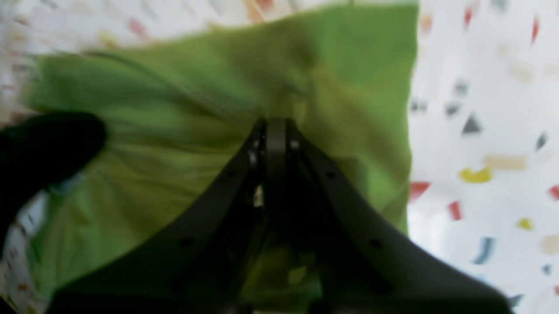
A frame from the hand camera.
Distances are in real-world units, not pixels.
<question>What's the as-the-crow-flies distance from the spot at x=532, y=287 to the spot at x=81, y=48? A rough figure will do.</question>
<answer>About 31 centimeters.</answer>
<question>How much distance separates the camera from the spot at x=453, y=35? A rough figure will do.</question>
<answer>About 11 centimeters.</answer>
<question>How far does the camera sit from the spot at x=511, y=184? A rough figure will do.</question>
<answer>About 11 centimeters.</answer>
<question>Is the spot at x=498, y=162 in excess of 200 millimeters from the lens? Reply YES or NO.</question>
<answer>NO.</answer>
